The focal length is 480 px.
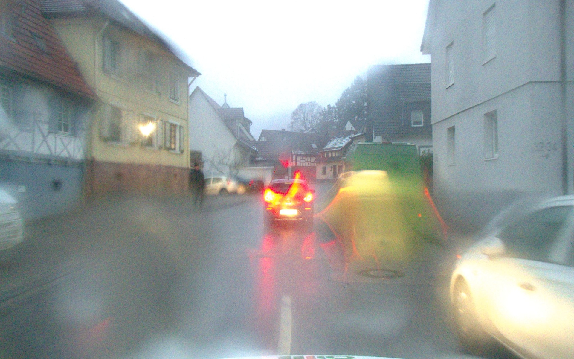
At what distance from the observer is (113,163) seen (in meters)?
21.2

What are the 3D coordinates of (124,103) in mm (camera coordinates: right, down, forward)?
(-7686, -3212, 22179)

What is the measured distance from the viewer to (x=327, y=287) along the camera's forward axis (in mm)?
7051

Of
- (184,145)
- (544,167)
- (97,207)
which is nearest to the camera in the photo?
(544,167)

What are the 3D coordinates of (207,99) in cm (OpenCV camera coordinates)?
(-822, -716, 4685)

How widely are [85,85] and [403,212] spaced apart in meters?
13.9

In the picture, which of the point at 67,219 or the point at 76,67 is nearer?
the point at 67,219

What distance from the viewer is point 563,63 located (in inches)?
432

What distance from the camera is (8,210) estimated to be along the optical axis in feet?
25.6

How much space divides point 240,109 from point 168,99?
22.8 m

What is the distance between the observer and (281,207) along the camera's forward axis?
14690 mm

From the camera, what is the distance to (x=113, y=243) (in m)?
10.8

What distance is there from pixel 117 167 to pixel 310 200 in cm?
1061

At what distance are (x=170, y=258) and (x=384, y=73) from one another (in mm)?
33622

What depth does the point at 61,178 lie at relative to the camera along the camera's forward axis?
18.0m

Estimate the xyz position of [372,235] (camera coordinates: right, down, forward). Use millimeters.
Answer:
(2150, 1504, 12875)

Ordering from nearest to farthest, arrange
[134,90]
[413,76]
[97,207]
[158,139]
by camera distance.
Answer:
[97,207]
[134,90]
[158,139]
[413,76]

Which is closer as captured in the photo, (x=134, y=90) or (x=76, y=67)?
(x=76, y=67)

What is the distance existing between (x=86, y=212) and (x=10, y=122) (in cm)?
1139

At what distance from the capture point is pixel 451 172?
16.8 meters

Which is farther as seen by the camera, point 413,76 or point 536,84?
point 413,76

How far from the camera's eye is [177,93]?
92.1 feet

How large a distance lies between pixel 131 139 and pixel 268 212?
1078 centimetres
